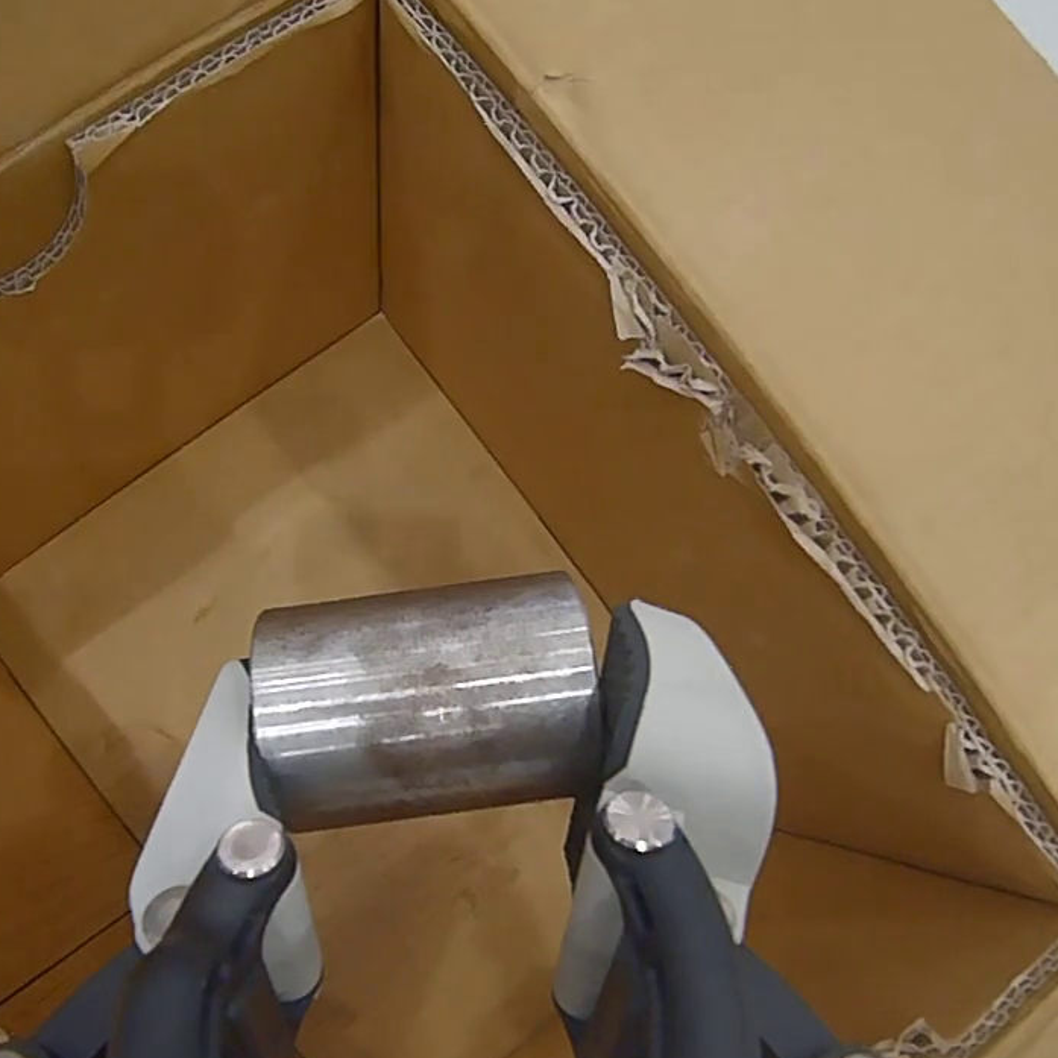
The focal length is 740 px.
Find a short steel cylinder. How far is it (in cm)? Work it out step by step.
Location: (389, 706)
Edge pixels: (252, 724), (595, 680)
Size in the image = sqrt((595 - 252)**2 + (724 - 680)**2) = 346 px
Real size ~ 4.9 cm
Distance from the camera = focal length * real size / size in the image = 740 * 4.9 / 346 = 10.5 cm
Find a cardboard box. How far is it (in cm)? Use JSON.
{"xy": [32, 266], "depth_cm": 18.7}
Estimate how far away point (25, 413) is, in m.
0.231
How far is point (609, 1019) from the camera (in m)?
0.081
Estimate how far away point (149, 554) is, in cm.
30.5
